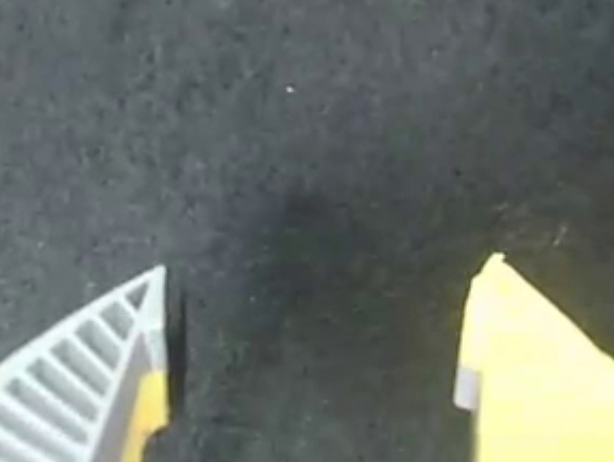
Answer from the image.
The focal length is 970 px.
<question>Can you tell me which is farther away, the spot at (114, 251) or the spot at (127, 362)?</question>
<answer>The spot at (114, 251)</answer>
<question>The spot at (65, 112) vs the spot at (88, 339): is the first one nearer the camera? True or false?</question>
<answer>False</answer>
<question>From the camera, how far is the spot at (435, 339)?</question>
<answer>0.151 meters</answer>
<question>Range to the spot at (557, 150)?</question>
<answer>0.146 meters</answer>
